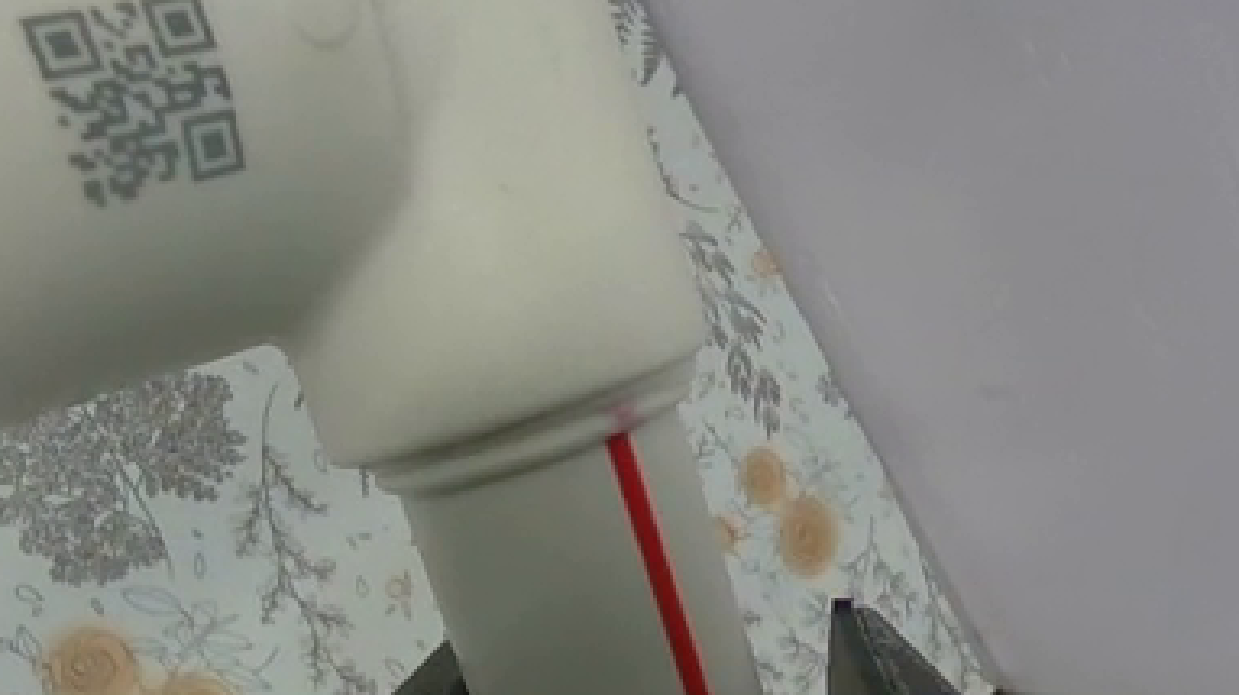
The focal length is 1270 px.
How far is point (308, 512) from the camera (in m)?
0.484
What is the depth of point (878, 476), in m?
0.665
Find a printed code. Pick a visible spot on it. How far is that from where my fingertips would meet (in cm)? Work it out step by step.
Where the fingertips would meet: at (678, 639), depth ≈ 14.9 cm
Printed code: at (137, 82), depth ≈ 7.5 cm
Ahead = object depth − fingertip depth = 7.5 − 14.9 = -7.4 cm
Right of the fingertips ≈ -3.1 cm
Down from the fingertips ≈ -4.2 cm
Straight-line distance = √(ahead² + right² + down²) = √((-7.4)² + (-3.1)² + (-4.2)²) = 9.1 cm
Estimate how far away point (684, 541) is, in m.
0.106
